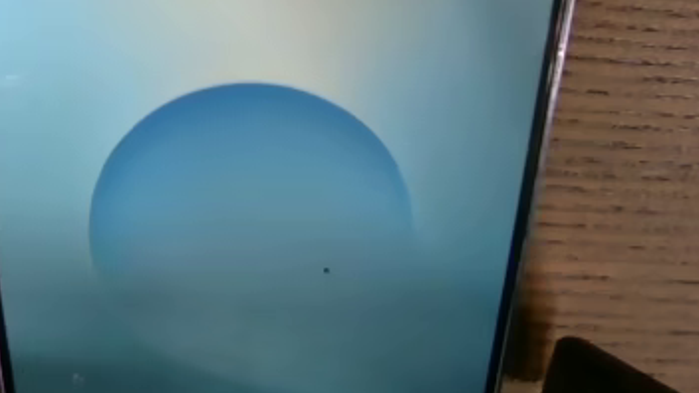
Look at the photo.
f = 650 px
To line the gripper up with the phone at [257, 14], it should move 0.000 metres right and 0.052 metres up.
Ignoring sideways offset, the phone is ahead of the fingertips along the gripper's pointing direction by 0.006 metres.
